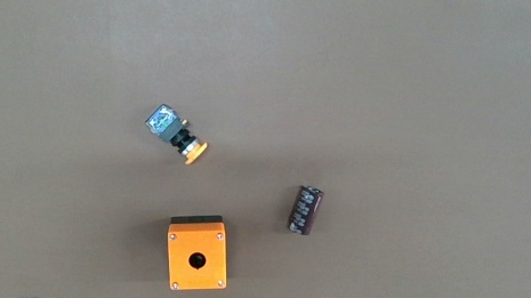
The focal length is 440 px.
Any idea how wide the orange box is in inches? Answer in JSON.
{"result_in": 2.8}
